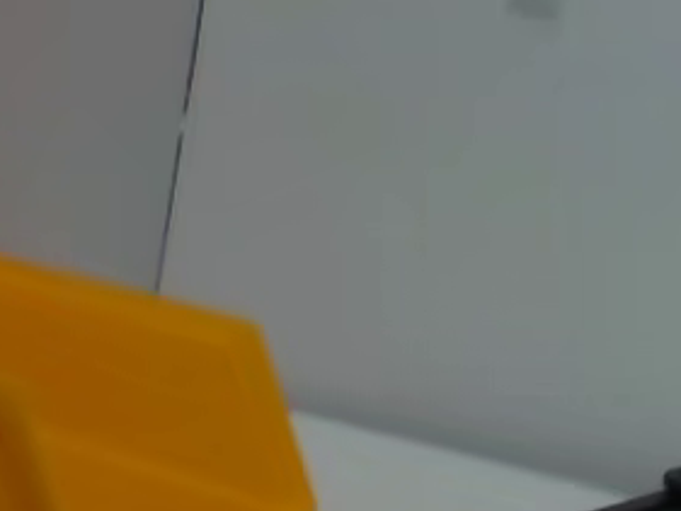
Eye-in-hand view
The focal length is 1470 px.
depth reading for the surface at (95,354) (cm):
54.0
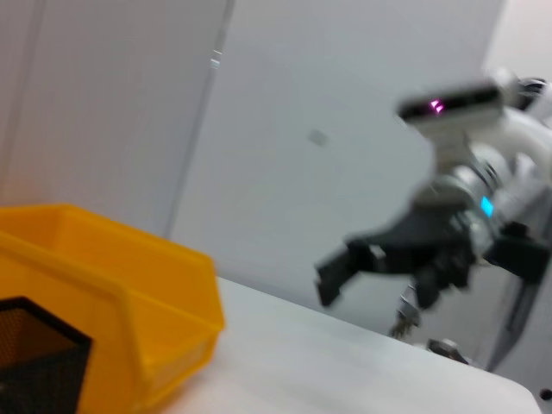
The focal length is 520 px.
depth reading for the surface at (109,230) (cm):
54.3
